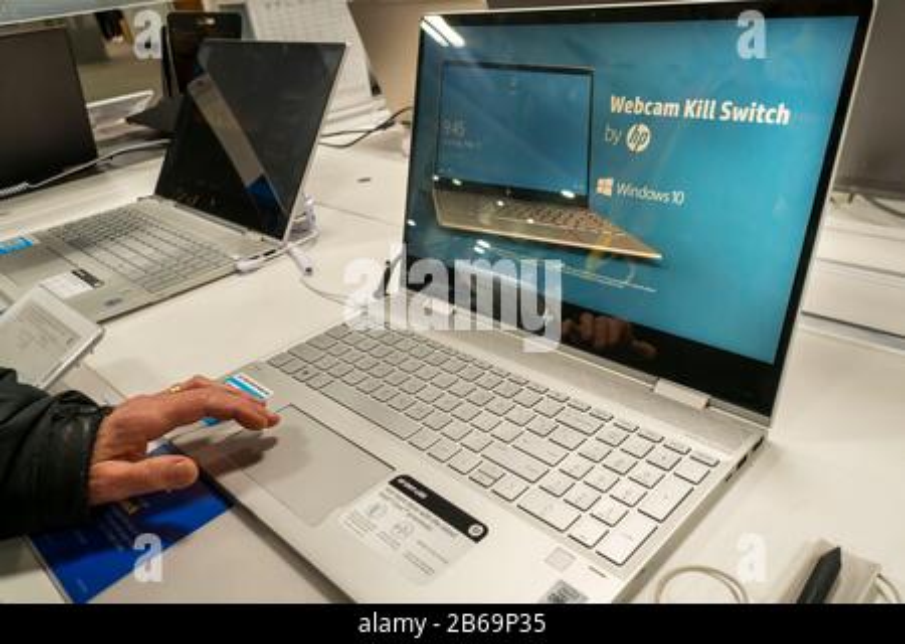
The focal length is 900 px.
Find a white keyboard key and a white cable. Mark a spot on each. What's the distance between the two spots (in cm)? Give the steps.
White keyboard key: pixel (548, 510), depth ~ 55.6 cm
White cable: pixel (702, 572), depth ~ 52.6 cm
Gap across the image ~ 9.3 cm
Depth gap = 55.6 - 52.6 = 3.0 cm
Straight-line distance = sqrt(gap across the image**2 + depth gap**2) = sqrt(9.3**2 + 3.0**2) = 9.8 cm
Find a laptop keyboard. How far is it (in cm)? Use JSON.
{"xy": [507, 433], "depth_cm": 62.2}
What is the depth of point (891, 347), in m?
0.707
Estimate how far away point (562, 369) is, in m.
0.686
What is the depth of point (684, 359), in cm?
63.1
